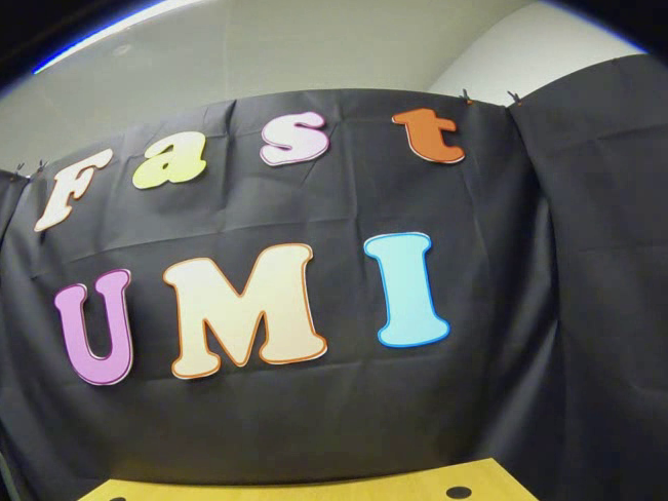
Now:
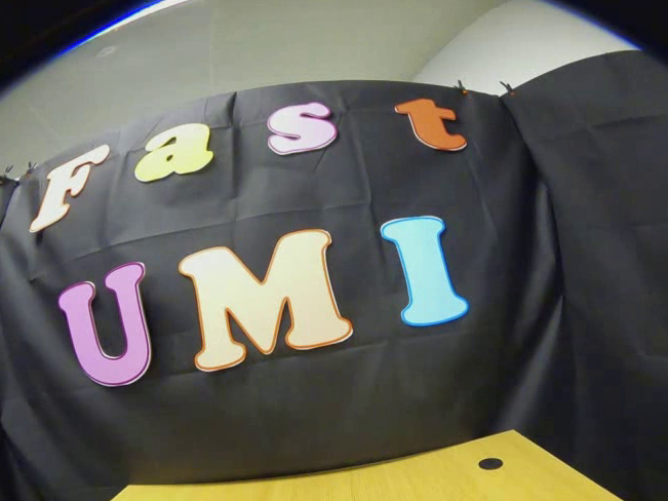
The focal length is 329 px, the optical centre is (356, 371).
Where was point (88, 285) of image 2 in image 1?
[81, 288]
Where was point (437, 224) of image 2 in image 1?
[423, 241]
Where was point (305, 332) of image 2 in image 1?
[279, 346]
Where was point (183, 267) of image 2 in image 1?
[167, 276]
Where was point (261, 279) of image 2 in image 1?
[240, 292]
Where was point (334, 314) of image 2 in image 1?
[309, 331]
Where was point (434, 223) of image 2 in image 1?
[420, 240]
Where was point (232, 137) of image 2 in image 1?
[227, 146]
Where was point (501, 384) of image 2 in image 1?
[481, 411]
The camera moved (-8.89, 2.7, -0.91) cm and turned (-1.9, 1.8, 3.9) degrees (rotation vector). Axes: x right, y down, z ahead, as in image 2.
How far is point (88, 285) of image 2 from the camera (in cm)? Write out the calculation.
Match in image 1: (81, 288)
Lens distortion: too large to triangulate
Depth by eye ≈ 62.8 cm
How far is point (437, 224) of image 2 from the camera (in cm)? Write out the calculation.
Match in image 1: (423, 241)
Lens distortion: too large to triangulate
Depth by eye ≈ 77.0 cm
